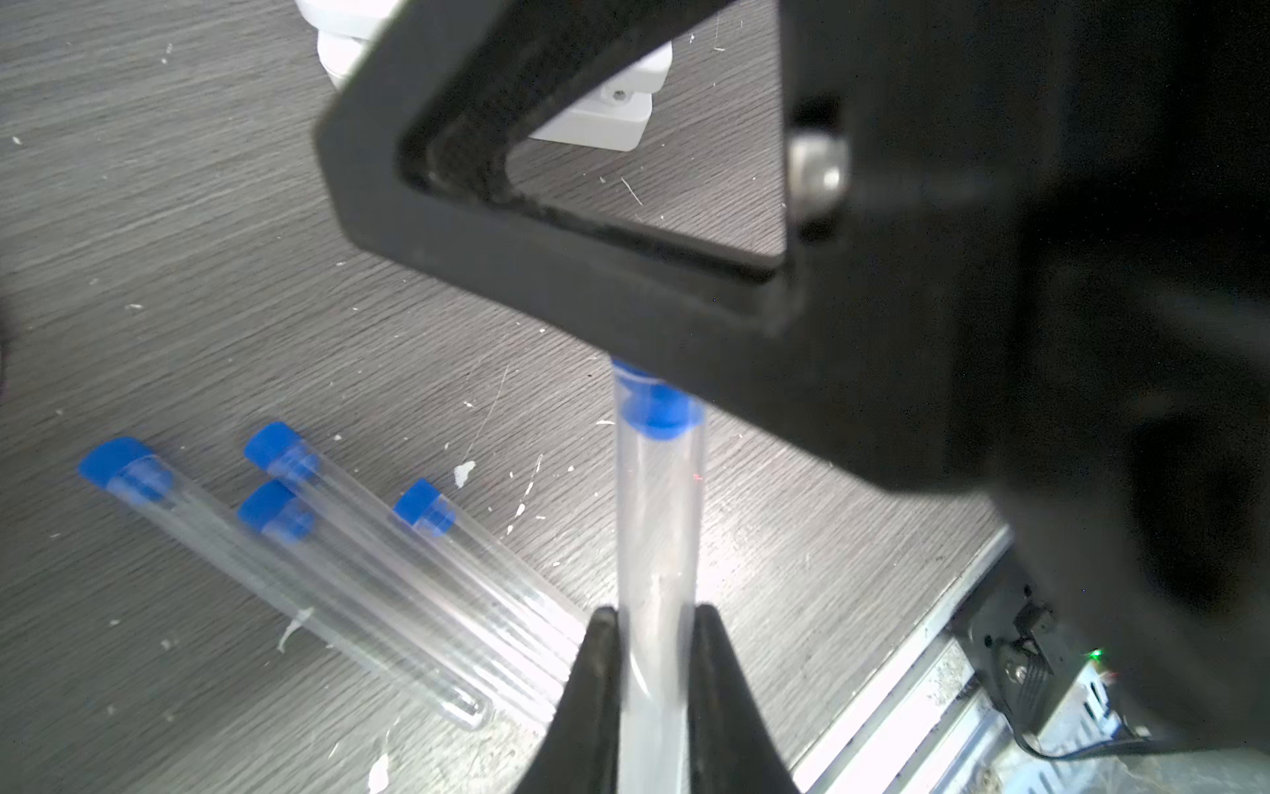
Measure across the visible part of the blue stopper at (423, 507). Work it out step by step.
True span ≈ 2.2 cm
Endpoints: (405, 491), (448, 529)
Span in the image = √((448 − 405)² + (529 − 491)²) = 57 px
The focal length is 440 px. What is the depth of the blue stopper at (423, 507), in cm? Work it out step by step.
Depth = focal length × true span / span in the image = 440 × 2.2 / 57 = 17.0 cm
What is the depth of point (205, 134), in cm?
17.9
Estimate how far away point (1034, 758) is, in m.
0.249
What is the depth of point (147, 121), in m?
0.173
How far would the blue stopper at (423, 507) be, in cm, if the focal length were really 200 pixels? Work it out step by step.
Depth = focal length × true span / span in the image = 200 × 2.2 / 57 = 7.7 cm
